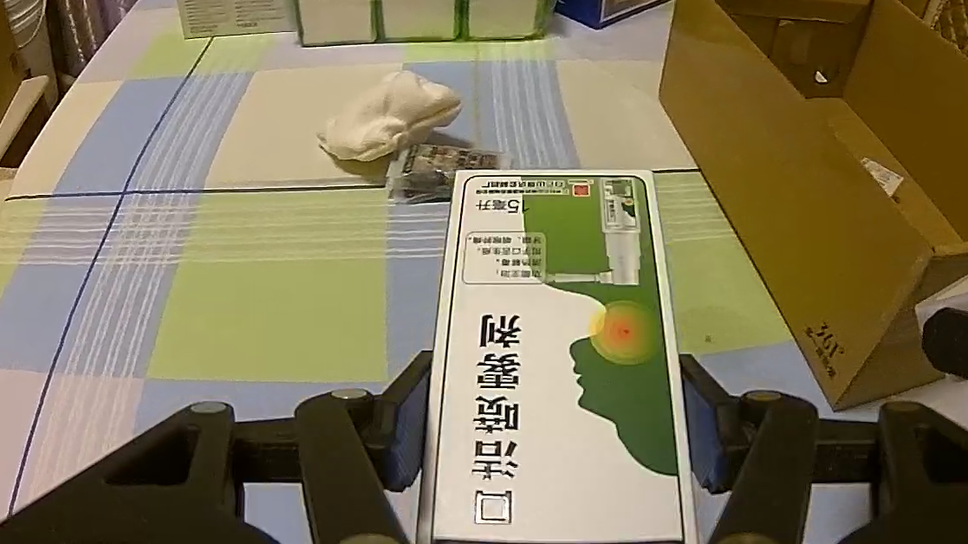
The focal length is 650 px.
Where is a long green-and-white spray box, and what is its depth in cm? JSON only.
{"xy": [557, 342], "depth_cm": 13.5}
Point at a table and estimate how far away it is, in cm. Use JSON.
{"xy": [142, 266], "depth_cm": 37.0}
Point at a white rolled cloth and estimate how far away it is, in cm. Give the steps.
Location: (390, 116)
Edge pixels: (326, 151), (442, 85)
Size in pixels = √((442 - 326)² + (151 - 85)²) = 133 px
Real size ≈ 9.9 cm
Depth = focal length · real size / size in pixels = 650 · 9.9 / 133 = 48.4 cm
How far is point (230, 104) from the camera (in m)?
0.514
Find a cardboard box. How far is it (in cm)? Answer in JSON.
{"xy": [860, 266], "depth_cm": 31.1}
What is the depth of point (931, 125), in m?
0.497
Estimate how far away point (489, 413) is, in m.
0.121
